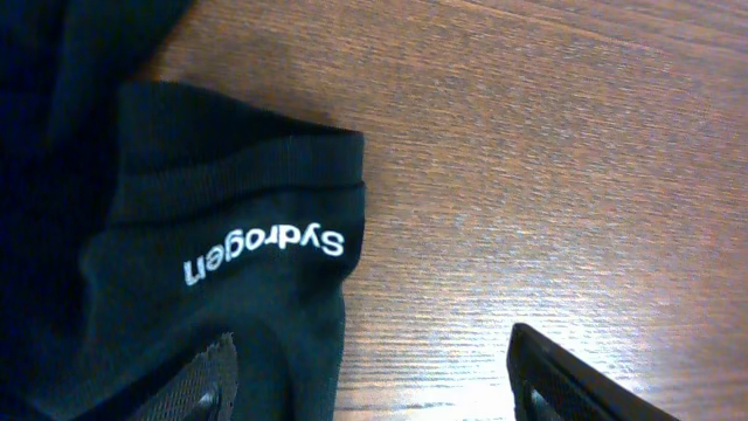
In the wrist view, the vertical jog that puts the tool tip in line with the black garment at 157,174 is 0.037 m up.
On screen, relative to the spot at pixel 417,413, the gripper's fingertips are higher.
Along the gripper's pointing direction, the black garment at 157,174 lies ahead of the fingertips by 0.024 m.
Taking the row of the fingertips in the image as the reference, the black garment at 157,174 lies above it.
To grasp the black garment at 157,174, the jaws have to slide left.
